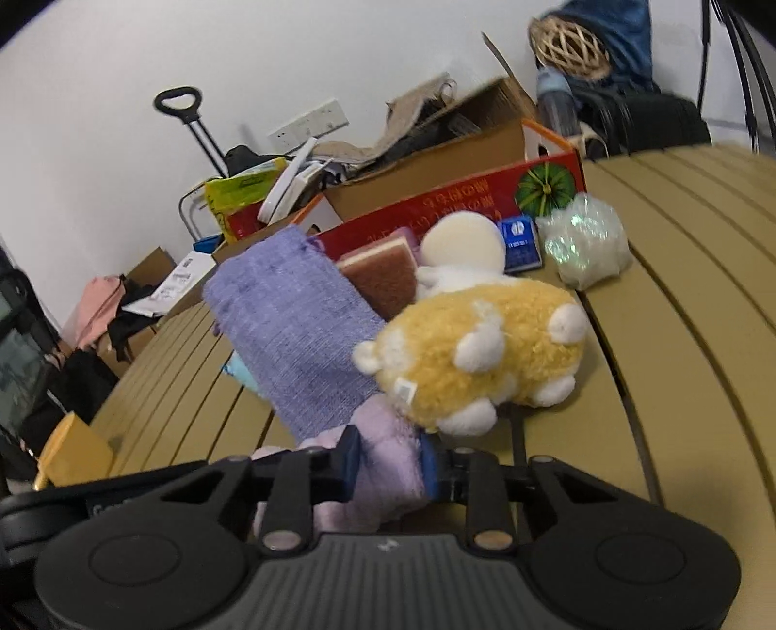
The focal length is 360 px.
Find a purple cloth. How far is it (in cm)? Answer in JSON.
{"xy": [289, 313], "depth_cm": 21.2}
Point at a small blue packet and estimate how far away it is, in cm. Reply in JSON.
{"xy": [518, 230], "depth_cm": 26.1}
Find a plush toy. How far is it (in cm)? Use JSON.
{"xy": [461, 353], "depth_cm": 13.1}
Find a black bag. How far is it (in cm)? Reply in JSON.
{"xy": [631, 121], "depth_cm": 33.6}
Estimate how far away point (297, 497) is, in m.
0.073
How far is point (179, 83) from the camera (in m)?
0.827
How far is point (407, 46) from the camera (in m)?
0.731
